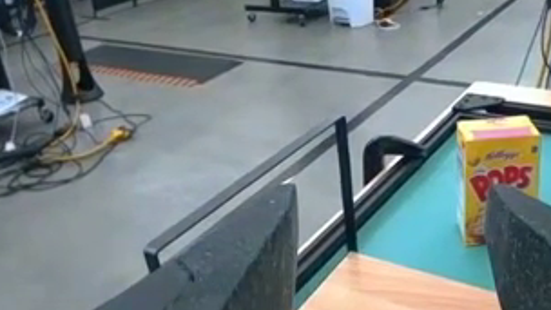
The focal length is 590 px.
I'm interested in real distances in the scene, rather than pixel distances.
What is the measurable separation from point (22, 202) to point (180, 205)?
0.713m

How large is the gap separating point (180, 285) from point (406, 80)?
10.695 feet

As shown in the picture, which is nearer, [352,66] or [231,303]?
[231,303]

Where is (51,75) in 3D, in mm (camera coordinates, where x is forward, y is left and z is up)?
(3769, 1371, 503)

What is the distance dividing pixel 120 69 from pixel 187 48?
20.86 inches

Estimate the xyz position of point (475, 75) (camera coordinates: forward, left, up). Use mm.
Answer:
(3161, -1123, 445)

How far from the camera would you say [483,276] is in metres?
0.536

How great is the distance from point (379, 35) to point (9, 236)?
8.668ft

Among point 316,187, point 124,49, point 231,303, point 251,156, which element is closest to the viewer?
point 231,303

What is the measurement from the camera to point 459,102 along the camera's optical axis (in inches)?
33.38

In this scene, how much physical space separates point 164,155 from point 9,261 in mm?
824

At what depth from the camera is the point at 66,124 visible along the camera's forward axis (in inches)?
127.65

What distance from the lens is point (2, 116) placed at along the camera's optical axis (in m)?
3.193

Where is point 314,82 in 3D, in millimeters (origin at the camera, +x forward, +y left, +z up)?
(3379, -233, 423)

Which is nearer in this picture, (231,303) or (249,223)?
(231,303)

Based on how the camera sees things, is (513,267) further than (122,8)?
No

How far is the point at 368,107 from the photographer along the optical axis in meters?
2.963

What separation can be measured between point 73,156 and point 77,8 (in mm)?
3051

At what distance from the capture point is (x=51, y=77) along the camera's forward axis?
376.1 centimetres

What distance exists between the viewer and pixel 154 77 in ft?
12.609

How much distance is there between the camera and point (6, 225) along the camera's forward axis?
247.0 cm

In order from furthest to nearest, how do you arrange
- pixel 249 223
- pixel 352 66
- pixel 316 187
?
pixel 352 66 > pixel 316 187 > pixel 249 223

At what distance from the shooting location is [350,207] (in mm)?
510
